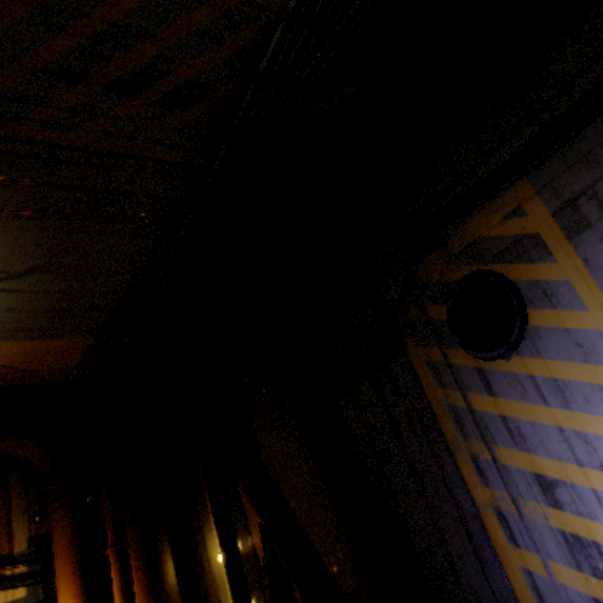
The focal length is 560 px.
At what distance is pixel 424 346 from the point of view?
5.82m

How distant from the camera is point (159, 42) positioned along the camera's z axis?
417 centimetres

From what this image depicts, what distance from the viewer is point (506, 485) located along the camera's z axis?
5172mm

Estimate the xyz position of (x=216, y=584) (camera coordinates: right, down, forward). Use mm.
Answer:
(-1256, 4165, 9108)

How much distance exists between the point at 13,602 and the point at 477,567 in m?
6.42

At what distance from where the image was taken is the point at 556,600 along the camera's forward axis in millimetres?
4869

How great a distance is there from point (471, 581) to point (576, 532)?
1250mm

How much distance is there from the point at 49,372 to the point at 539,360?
7.28m

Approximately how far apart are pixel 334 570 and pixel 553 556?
9.54 feet

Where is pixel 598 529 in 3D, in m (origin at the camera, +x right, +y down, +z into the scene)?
(2.34, 1.74, 4.56)

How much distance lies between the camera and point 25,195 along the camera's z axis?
5269mm

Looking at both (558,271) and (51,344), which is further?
(51,344)

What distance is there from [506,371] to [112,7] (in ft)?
14.5

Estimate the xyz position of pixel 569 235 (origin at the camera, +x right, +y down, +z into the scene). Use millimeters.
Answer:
(2265, -582, 4579)

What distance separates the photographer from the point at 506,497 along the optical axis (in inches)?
204

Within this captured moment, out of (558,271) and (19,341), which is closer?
(558,271)

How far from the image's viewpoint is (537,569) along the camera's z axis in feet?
16.4

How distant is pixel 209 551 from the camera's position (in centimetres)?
927

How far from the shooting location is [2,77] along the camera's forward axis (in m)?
4.05

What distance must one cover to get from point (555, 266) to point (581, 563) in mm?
2370
